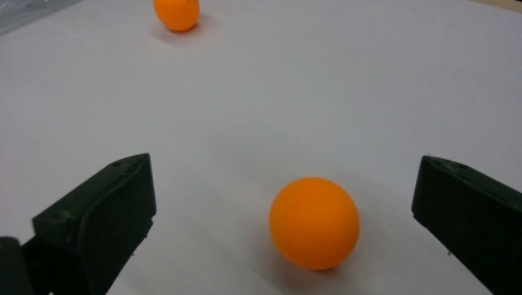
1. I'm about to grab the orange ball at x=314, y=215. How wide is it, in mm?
37
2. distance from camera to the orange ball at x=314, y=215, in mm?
106
